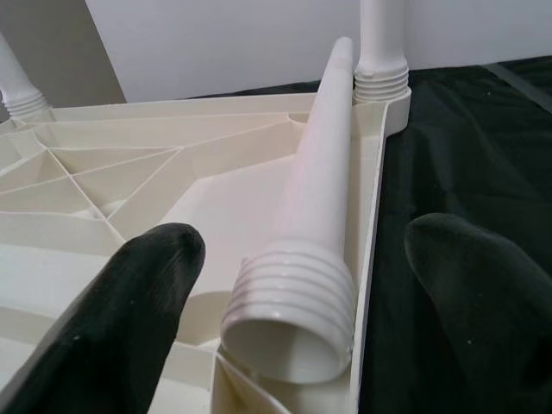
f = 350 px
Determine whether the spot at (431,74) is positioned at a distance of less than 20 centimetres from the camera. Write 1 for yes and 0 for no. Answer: 0
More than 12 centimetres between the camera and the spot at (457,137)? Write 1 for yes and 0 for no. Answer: 1
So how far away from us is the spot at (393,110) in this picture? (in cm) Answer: 30.6 centimetres.
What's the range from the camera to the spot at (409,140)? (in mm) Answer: 316 millimetres.
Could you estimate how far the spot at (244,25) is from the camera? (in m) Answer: 0.472 metres.
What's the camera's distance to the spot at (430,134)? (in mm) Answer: 317 millimetres.
